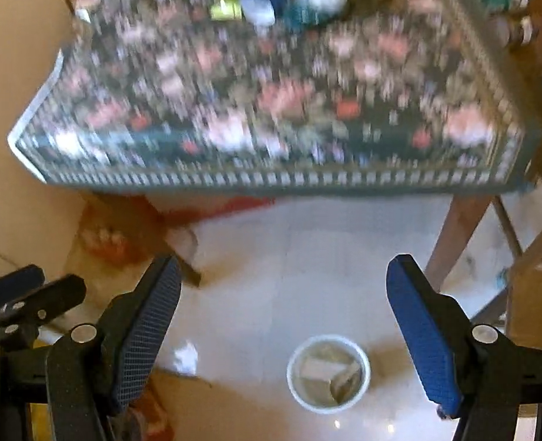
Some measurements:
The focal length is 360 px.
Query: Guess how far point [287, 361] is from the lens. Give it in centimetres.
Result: 95.6cm.
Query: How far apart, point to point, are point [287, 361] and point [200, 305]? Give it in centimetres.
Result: 32.0cm.
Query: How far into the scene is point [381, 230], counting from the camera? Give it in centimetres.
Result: 108.8cm.
